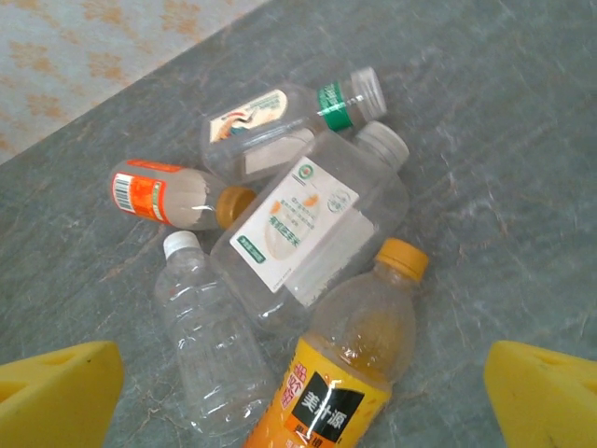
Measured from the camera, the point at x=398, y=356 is 8 inches away.
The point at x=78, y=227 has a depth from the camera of 19 inches.
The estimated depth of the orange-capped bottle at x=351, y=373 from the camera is 8 inches.
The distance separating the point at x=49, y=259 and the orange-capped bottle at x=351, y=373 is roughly 18 inches.
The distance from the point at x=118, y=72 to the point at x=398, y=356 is 22 inches.
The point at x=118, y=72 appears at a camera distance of 21 inches.
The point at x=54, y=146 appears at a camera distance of 23 inches.
